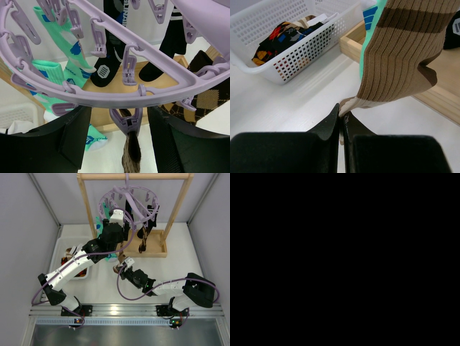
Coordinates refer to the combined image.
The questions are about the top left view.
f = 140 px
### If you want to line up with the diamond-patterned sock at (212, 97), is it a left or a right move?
Looks like right.

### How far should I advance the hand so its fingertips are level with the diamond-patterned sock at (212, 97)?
Roughly 3.6cm.

